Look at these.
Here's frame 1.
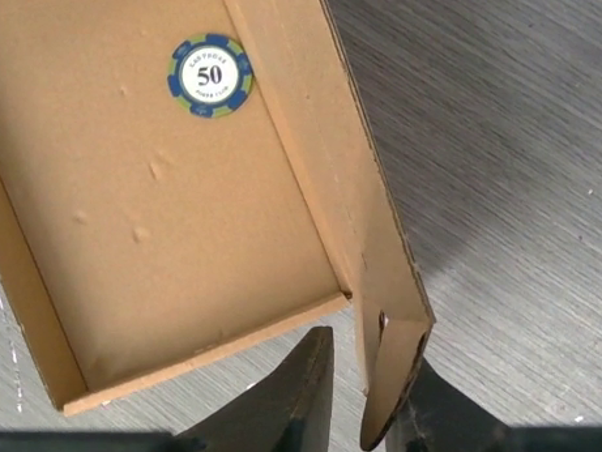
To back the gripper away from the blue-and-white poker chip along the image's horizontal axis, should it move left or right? right
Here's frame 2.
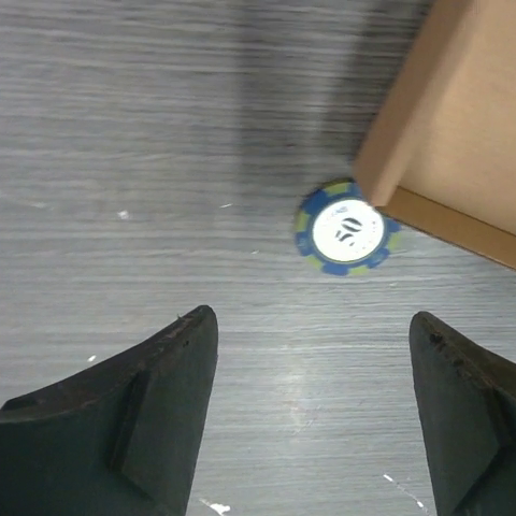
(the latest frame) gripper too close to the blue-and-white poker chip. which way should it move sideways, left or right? left
